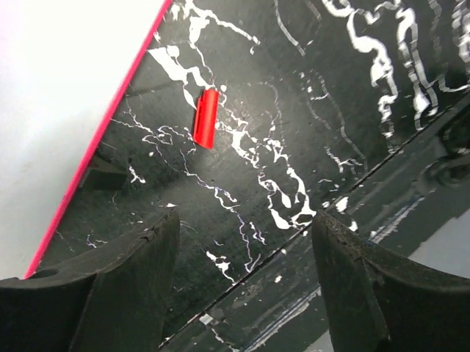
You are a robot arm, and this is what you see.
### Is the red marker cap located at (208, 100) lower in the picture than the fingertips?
no

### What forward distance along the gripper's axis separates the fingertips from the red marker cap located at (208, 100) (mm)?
105 millimeters

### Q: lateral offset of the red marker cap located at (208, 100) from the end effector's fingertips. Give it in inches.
left 1.1 inches

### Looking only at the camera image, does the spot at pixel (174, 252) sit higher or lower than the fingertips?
lower

